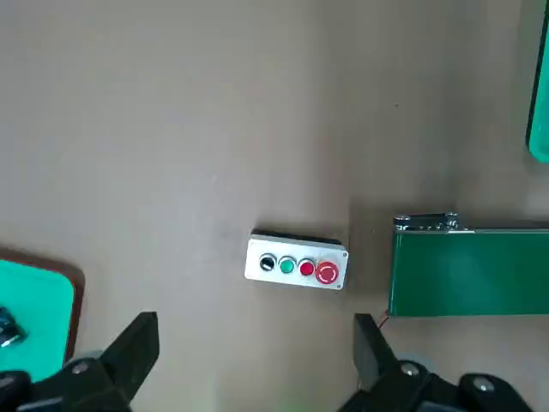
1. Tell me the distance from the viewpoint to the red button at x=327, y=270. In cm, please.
54.7 centimetres
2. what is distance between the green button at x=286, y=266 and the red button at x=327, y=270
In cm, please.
6.7 centimetres
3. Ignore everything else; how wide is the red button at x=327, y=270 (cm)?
3.7 centimetres
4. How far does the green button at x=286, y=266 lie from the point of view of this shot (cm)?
55.4 centimetres
